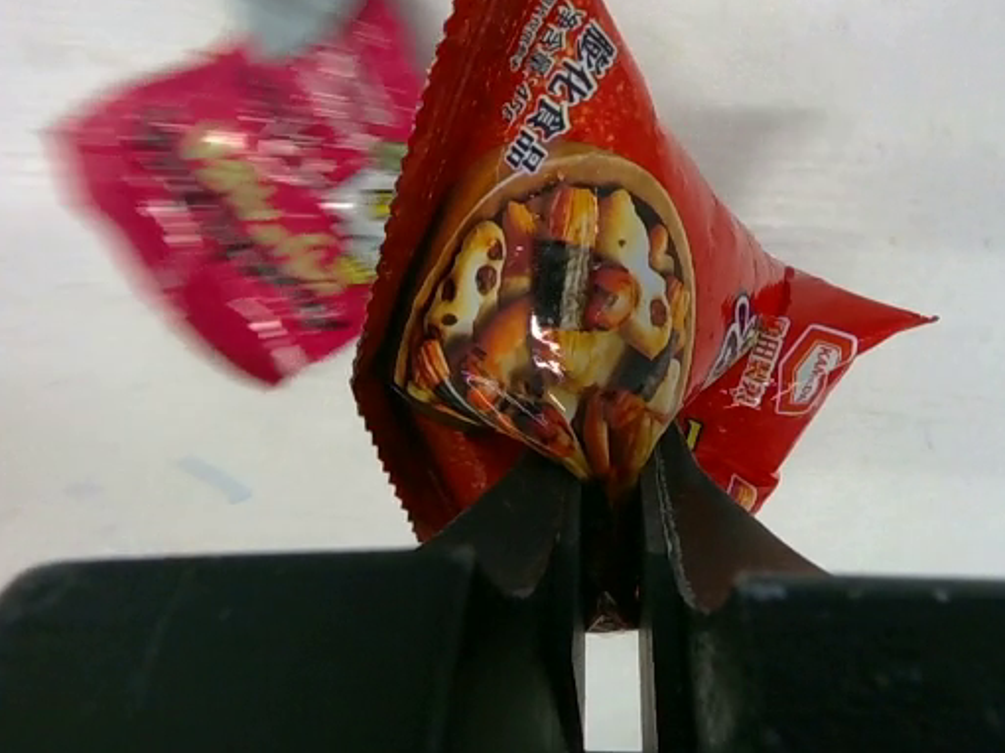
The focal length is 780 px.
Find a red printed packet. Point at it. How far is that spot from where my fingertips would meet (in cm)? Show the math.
Where the fingertips would meet: pixel (613, 421), depth ≈ 14.9 cm
Red printed packet: pixel (572, 296), depth ≈ 9.9 cm
Forward = object depth − fingertip depth = 9.9 − 14.9 = -5.0 cm
Right of the fingertips ≈ -0.5 cm
Down from the fingertips ≈ -2.2 cm
Straight-line distance = √(forward² + right² + down²) = √((-5.0)² + (-0.5)² + (-2.2)²) = 5.5 cm
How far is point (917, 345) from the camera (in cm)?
23.2
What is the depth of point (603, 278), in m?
0.100
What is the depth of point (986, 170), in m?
0.208
